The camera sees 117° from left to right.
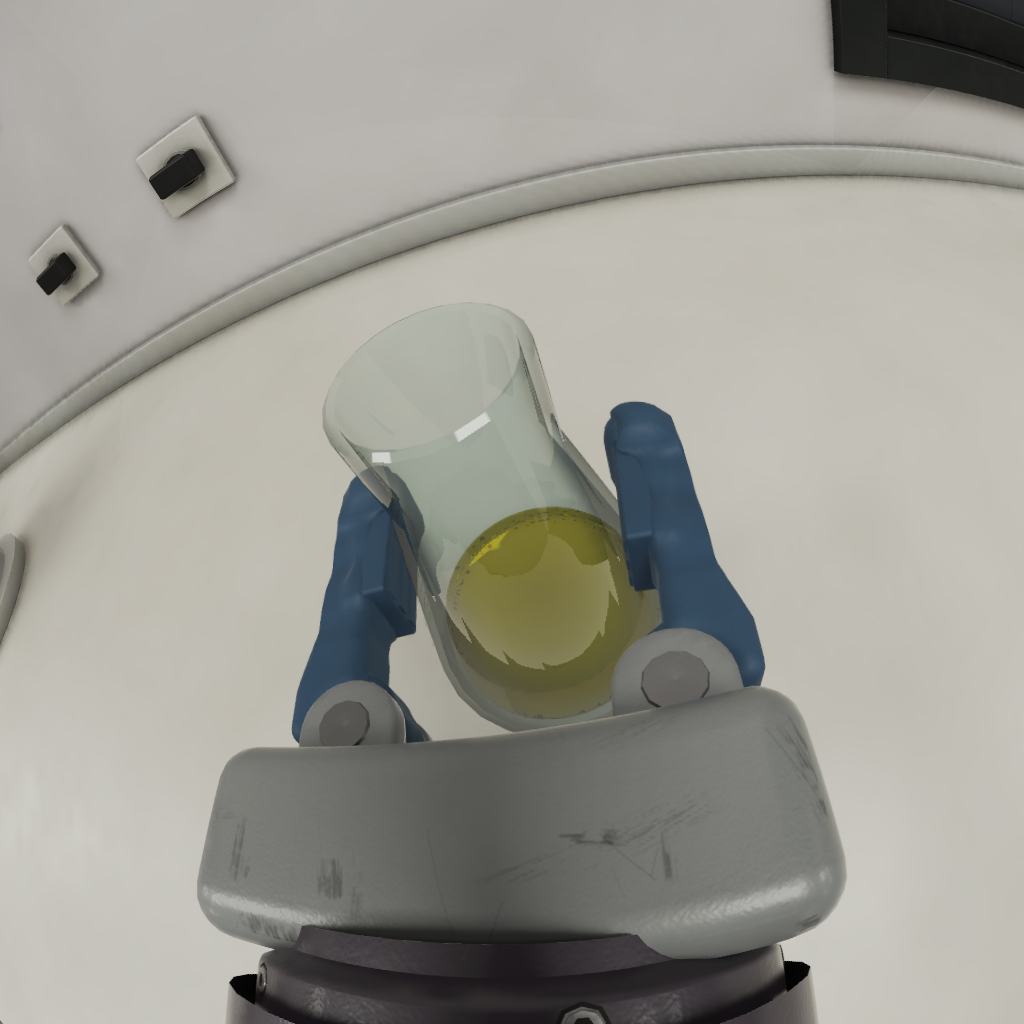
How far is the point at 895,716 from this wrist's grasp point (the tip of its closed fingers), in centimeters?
18.0

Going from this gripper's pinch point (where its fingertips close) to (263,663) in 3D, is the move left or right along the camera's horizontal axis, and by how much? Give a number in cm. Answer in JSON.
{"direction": "left", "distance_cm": 13.2}

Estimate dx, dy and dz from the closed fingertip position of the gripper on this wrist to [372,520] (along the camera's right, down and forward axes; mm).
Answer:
(-30, 11, -13)

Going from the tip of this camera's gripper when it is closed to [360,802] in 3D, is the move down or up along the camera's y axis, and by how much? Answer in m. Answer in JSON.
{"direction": "down", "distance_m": 0.040}

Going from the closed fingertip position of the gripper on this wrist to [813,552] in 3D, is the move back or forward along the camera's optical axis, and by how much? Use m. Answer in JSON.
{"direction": "forward", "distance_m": 0.072}

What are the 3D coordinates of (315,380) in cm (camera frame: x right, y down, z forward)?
(-15.5, -10.4, 36.6)

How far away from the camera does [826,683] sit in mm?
165

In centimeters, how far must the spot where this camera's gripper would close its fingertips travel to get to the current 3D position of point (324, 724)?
7.3

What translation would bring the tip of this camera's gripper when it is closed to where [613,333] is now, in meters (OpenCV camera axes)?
(0.066, -0.104, 0.180)

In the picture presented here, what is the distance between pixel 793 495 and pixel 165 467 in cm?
47.2

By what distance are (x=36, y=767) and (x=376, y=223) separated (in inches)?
23.21

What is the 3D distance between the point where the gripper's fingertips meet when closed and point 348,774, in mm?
85

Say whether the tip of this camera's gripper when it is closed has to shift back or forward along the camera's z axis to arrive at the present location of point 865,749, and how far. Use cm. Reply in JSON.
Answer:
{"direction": "forward", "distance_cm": 2.3}

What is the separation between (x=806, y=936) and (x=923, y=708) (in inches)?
3.95

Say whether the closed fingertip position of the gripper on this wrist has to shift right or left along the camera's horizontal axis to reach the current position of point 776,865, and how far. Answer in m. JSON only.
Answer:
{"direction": "right", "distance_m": 0.023}

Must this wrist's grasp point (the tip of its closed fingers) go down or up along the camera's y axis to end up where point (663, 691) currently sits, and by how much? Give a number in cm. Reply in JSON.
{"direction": "down", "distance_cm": 3.3}

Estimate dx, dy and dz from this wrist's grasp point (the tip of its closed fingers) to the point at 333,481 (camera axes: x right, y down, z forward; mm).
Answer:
(-109, -9, 174)

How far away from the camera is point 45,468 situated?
509 mm

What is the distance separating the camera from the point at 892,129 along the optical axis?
0.317 m

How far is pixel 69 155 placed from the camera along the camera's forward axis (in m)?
0.277
